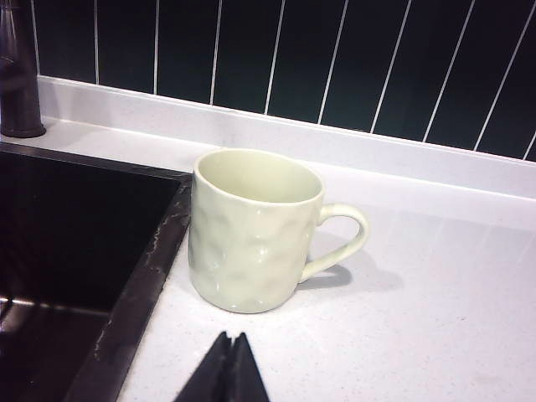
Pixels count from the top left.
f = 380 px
The real width of the pale cream-green dimpled mug is roughly 0.123 m.
For the white counter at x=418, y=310 versus the pale cream-green dimpled mug, the deeper object is the white counter.
Straight-line distance, the pale cream-green dimpled mug at x=255, y=230 to the white counter: 0.162 m.
